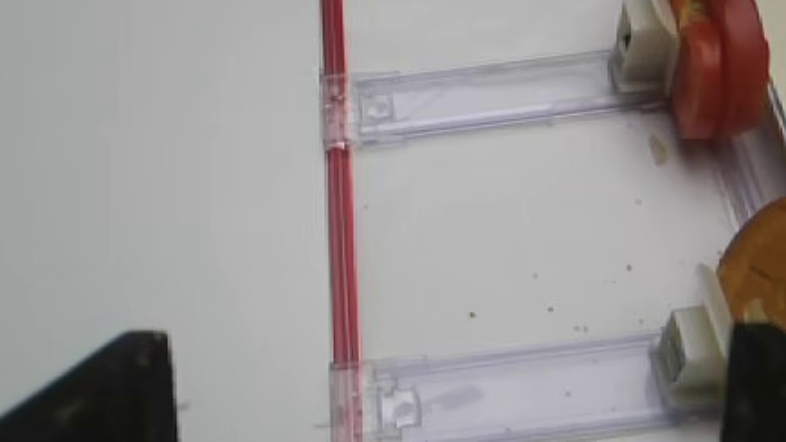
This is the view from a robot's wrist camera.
Operator: Along its longest axis, how long is the tomato slice located at (696, 94)?
Robot: 0.046 metres
Operator: what depth is the tomato slice located at (696, 94) at
Robot: 0.338 metres
